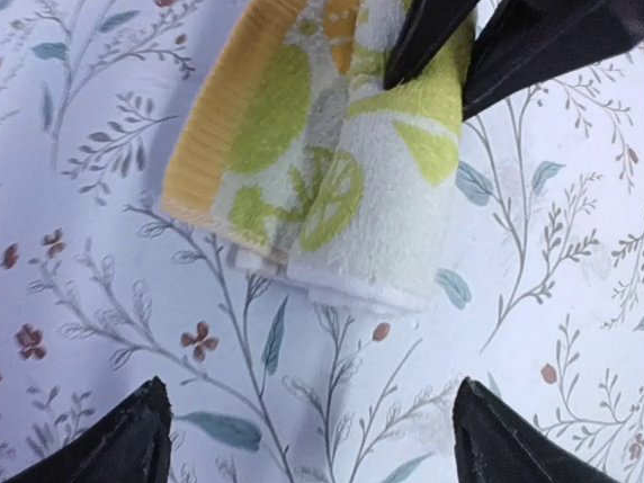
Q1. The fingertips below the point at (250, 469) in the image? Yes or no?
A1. no

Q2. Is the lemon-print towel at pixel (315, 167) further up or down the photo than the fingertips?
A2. up

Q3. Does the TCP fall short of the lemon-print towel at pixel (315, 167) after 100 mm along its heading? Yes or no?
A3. no

